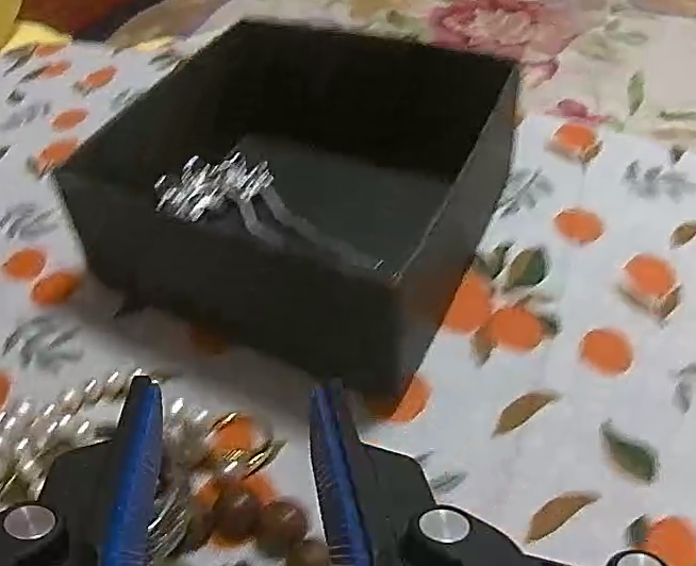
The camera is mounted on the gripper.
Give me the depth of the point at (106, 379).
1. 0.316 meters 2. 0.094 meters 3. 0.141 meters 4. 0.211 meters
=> 4
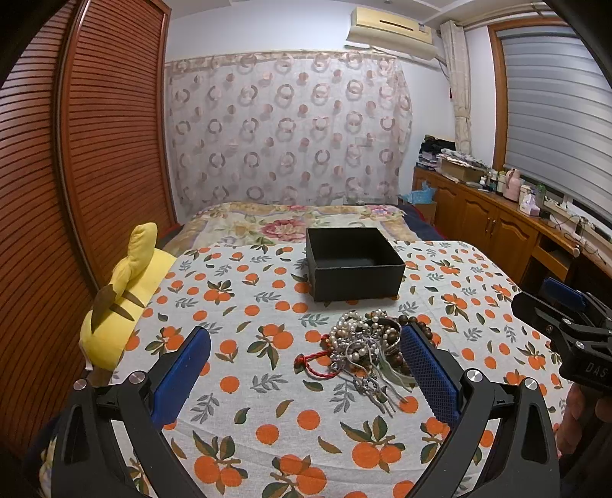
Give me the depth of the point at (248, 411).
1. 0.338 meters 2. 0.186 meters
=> 2
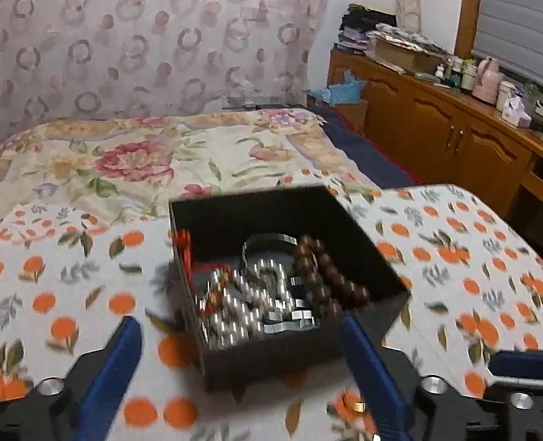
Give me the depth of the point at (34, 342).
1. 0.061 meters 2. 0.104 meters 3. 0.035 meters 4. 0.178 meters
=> 4
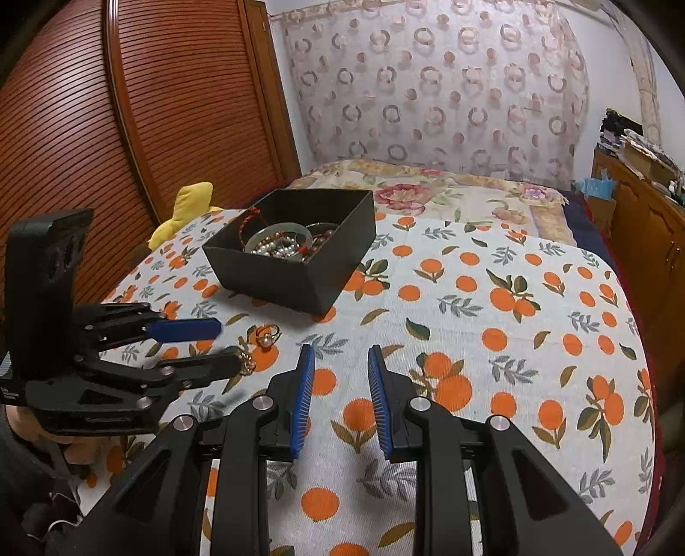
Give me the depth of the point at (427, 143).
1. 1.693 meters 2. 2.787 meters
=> 1
